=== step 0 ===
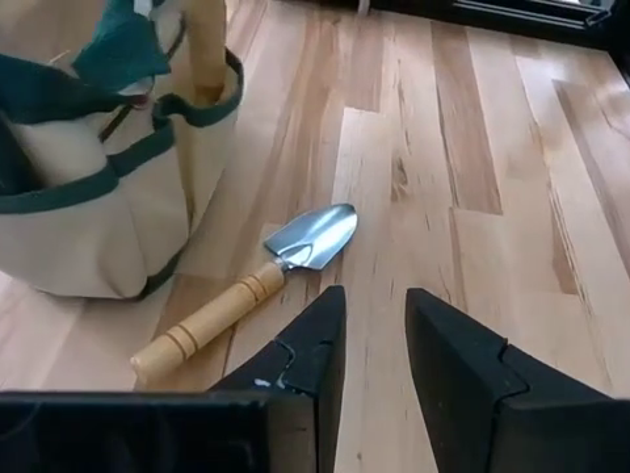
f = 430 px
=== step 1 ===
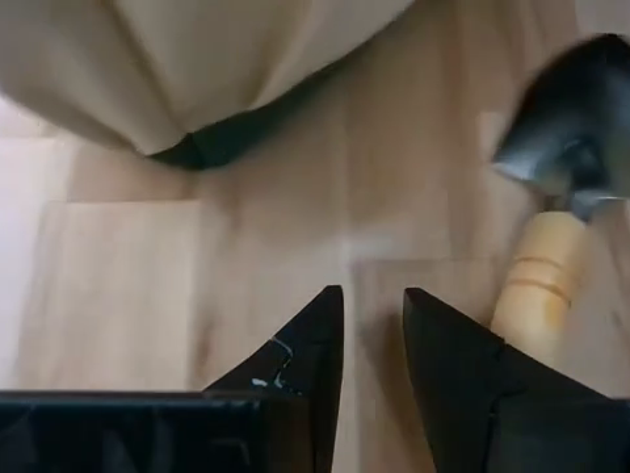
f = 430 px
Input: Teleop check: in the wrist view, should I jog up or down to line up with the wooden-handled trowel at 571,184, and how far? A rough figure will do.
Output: 28 millimetres up
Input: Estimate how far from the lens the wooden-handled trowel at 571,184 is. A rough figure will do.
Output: 126 millimetres
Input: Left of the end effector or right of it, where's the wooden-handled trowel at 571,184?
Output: right
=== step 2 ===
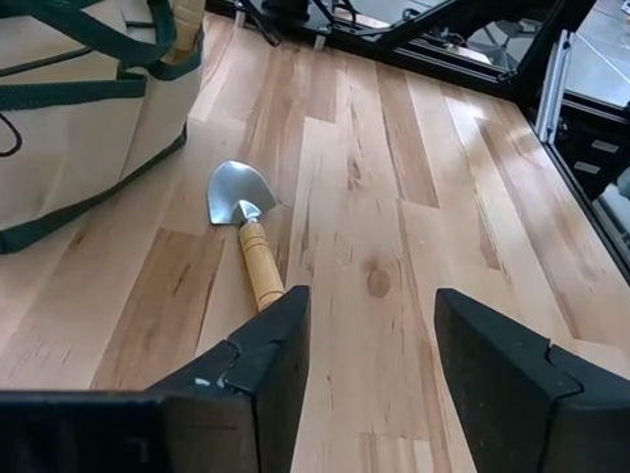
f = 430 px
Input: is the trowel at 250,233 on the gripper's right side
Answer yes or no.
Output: no
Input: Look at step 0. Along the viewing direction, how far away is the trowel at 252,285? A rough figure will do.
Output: 245 millimetres
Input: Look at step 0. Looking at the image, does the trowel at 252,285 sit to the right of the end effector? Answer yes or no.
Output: no
